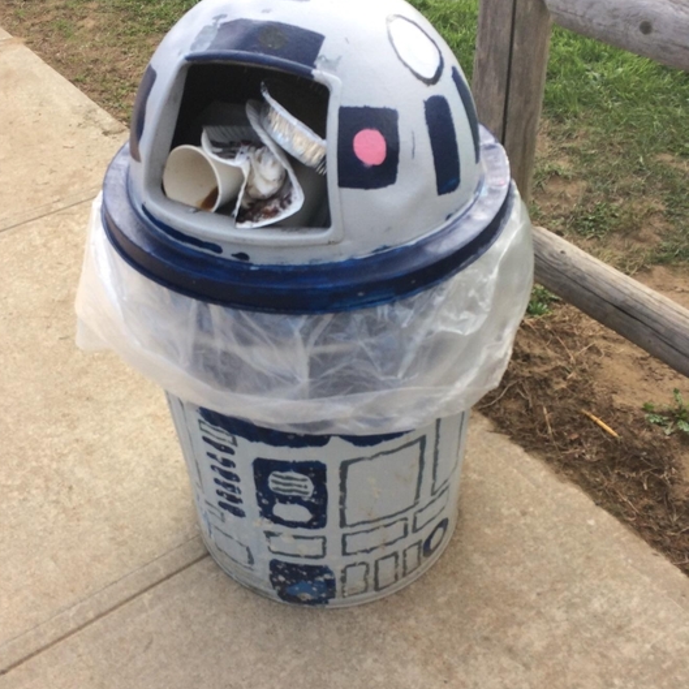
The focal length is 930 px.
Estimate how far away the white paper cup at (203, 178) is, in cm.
154.4
